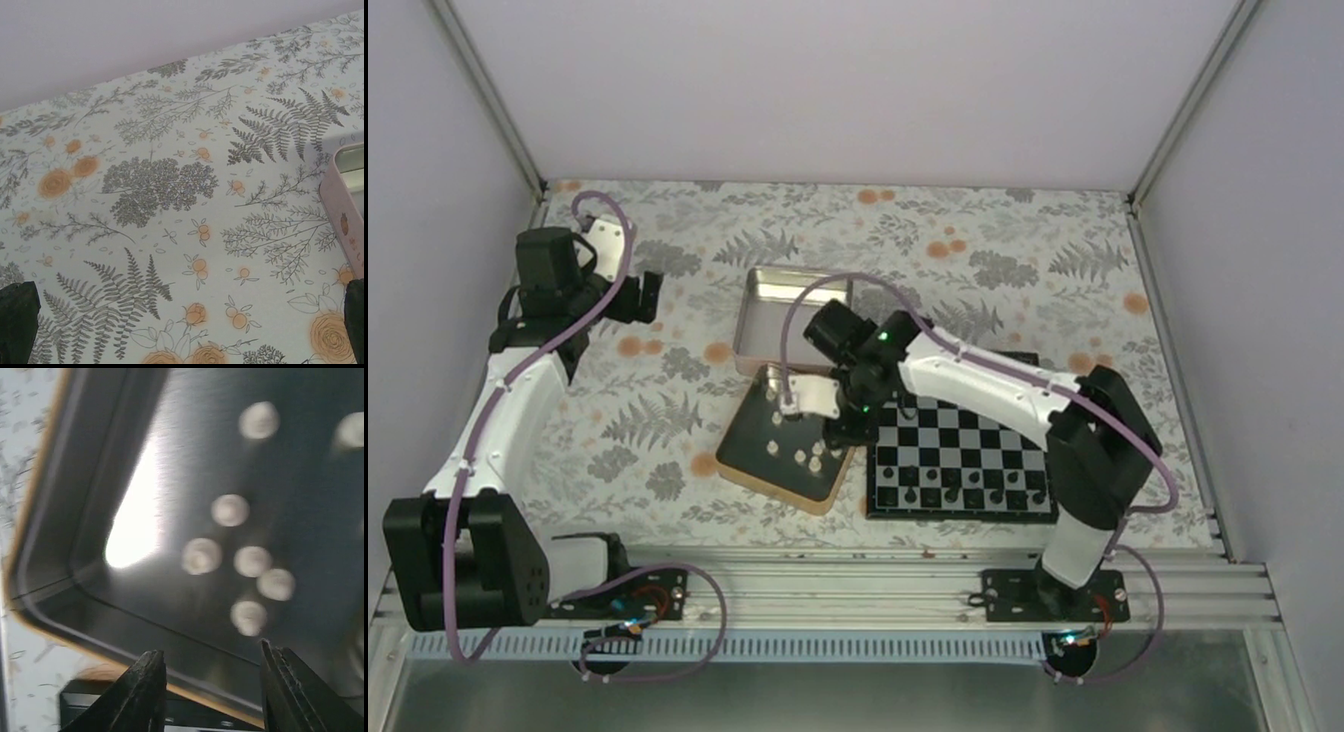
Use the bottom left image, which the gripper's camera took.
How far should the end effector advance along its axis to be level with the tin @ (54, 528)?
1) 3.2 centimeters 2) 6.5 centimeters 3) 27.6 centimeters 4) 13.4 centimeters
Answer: 2
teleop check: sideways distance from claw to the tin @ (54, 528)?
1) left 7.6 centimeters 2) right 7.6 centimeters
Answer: 1
